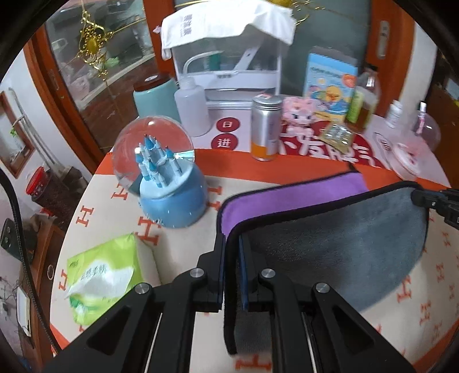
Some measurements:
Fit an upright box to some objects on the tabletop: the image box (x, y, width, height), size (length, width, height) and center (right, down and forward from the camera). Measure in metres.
blue castle snow globe: [112, 116, 96, 112]; [0.084, 0.076, 0.144]; [-0.077, -0.003, 0.208] m

